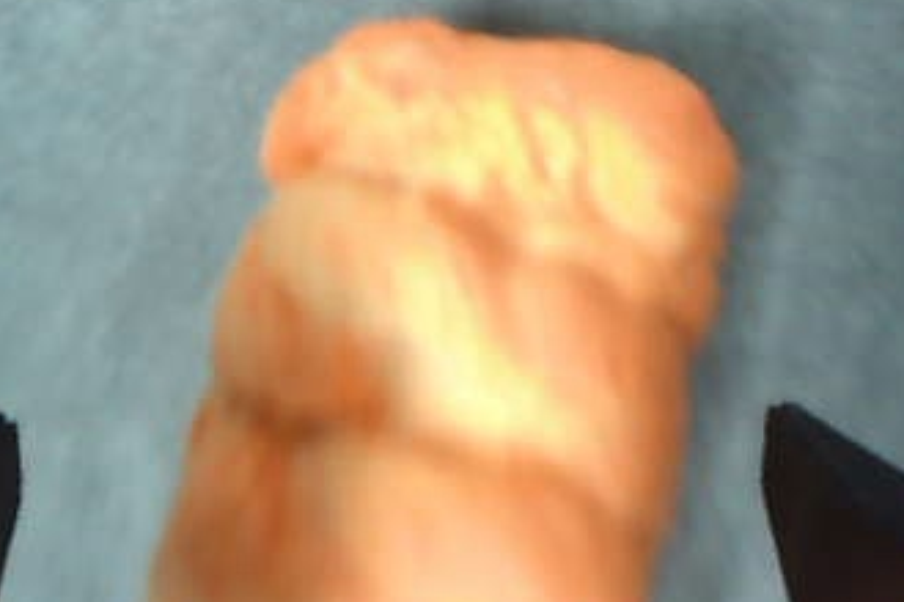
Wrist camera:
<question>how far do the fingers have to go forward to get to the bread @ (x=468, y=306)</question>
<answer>0.3in.</answer>
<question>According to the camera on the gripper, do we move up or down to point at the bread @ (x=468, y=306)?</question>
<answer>Up.</answer>
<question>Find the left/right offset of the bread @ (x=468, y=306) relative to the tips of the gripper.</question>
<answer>Right: 0.3in.</answer>
